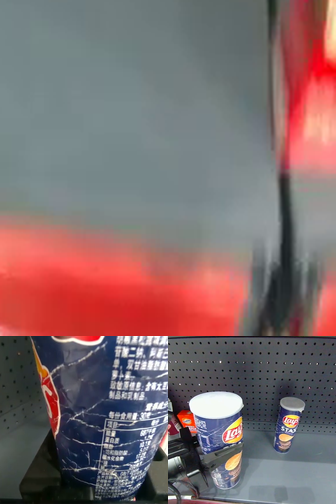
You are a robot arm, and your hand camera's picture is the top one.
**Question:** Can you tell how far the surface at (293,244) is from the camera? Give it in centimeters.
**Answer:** 22.8 centimeters, roughly.

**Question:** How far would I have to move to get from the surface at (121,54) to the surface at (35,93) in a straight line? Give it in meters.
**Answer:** I get 0.036 meters.

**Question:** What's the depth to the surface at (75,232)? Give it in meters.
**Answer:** Estimated at 0.221 meters.

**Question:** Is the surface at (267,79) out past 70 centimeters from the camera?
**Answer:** No

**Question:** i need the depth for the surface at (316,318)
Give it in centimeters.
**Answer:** The camera is 22.7 centimeters from the surface at (316,318).

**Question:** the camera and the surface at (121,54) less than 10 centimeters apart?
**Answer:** No

